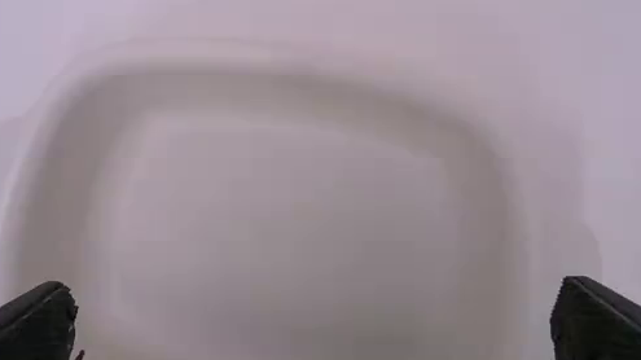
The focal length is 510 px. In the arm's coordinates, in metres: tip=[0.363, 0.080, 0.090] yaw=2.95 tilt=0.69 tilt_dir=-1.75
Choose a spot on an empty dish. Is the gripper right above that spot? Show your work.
Empty dish: at (285, 220)
Spot straight below the gripper: (322, 272)
Gap right in the picture: about -0.015 m
Gap up in the picture: about 0.021 m
Picture right, in the arm's axes = (cos(yaw), sin(yaw)) = (cos(2.95), sin(2.95)) = (-0.982, 0.190)
Picture up, in the arm's axes = (-sin(yaw), cos(yaw)) = (-0.190, -0.982)
Move = gap right * picture right + gap up * picture up = -0.015 * (-0.982, 0.190) + 0.021 * (-0.190, -0.982) = (0.011, -0.023) m
New position = tip + move = (0.363, 0.080) + (0.011, -0.023) = (0.374, 0.057) m
Distance to move = sqrt(0.011^2 + (-0.023)^2) = 0.025 m
Lined up (within 0.02 m)? 0.025 >= 0.02, so no
